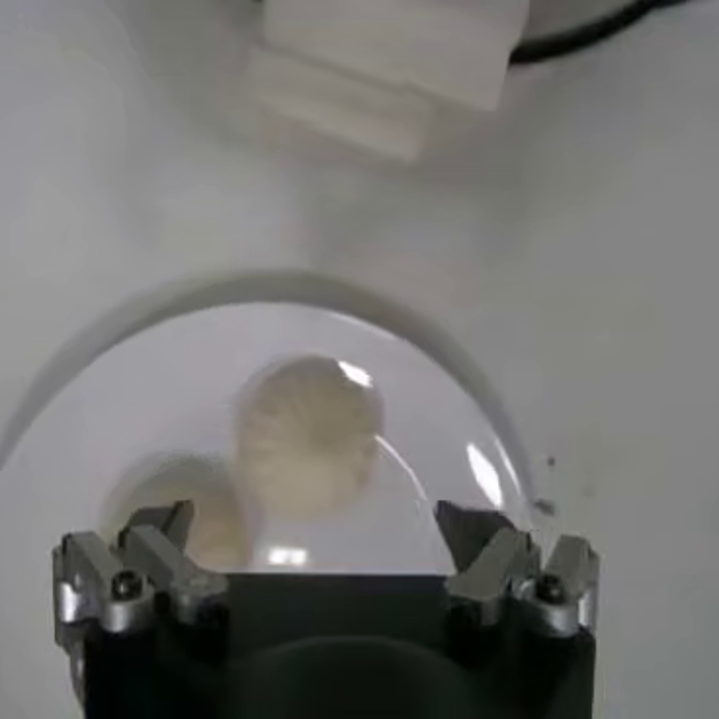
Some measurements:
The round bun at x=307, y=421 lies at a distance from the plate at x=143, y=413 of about 9.2 centimetres.
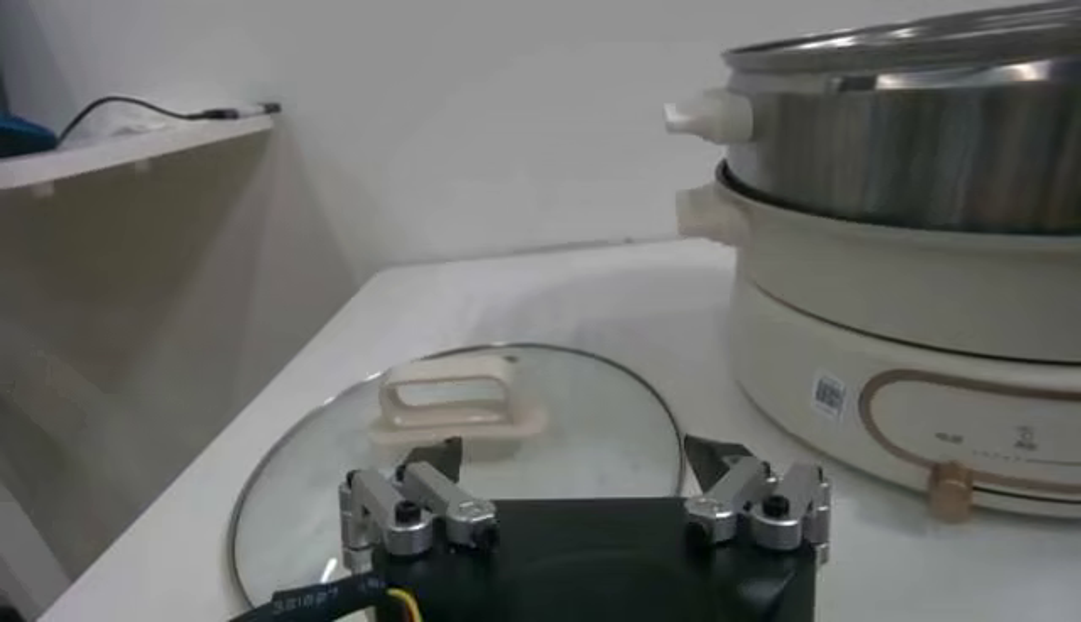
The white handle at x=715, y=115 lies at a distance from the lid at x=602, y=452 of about 20.8 centimetres.
